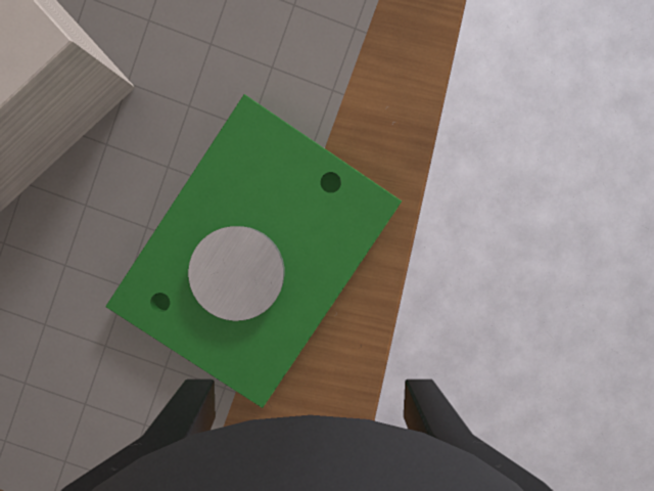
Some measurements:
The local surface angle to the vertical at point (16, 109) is 0°.
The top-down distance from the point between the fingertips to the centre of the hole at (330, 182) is 69 mm.
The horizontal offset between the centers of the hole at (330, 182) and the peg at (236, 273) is 55 mm.
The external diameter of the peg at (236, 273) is 39 mm.
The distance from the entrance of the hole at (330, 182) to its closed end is 5 mm.
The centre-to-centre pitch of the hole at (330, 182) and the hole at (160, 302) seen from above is 90 mm.
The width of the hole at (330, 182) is 9 mm.
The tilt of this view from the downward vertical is 3°.
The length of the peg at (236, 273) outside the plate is 7 mm.
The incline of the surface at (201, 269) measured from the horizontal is 0°.
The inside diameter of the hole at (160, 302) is 9 mm.
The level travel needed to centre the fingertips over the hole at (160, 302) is 68 mm.
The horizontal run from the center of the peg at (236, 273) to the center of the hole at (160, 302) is 36 mm.
